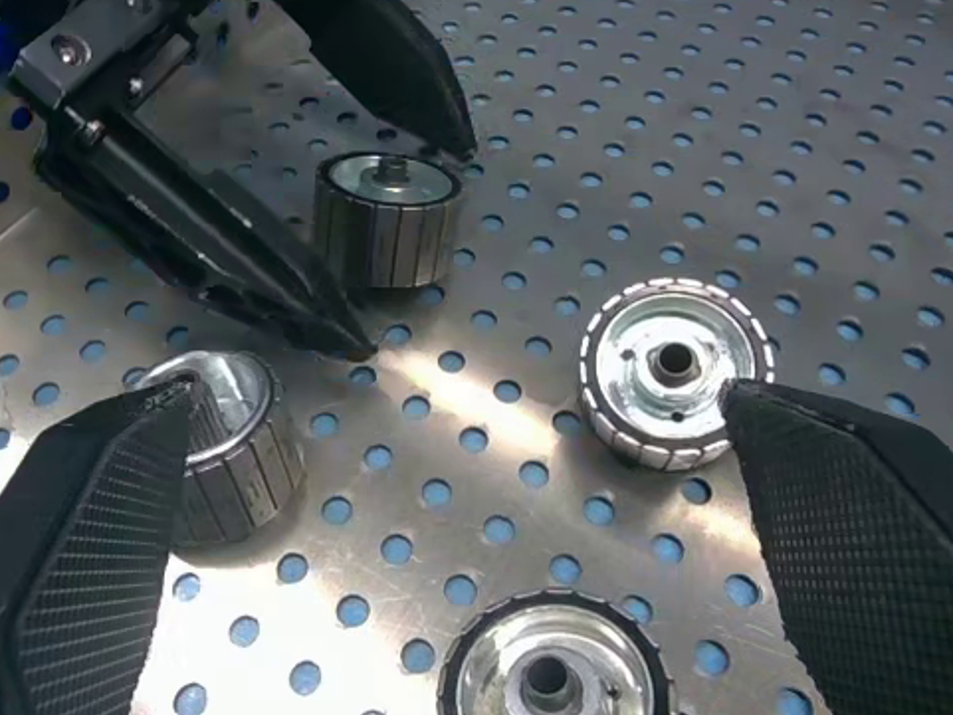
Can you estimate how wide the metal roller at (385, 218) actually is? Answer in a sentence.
To fit around the metal roller at (385, 218), the fingers should spread 35 mm.

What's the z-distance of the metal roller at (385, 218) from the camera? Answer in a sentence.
From the look of it, the metal roller at (385, 218) is 189 mm from the camera.

